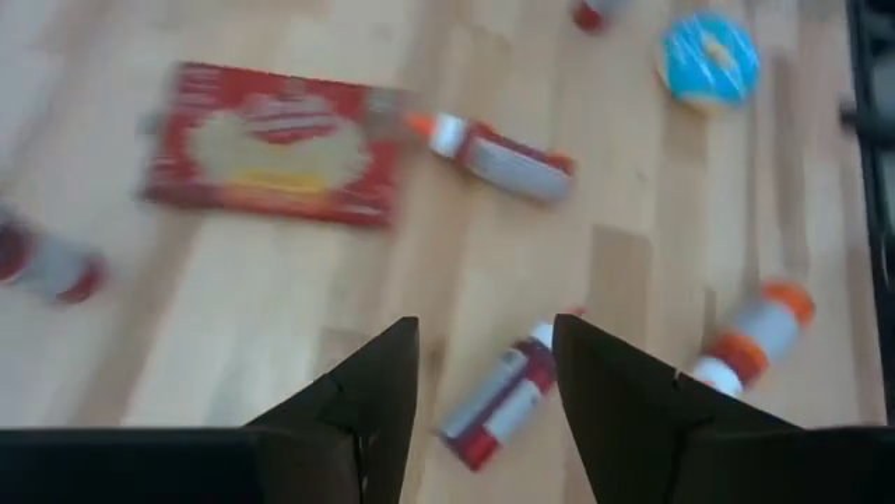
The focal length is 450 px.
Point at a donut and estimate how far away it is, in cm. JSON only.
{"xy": [709, 62], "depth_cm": 36.1}
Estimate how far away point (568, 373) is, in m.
0.095
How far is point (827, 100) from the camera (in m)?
0.403
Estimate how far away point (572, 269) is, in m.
0.323
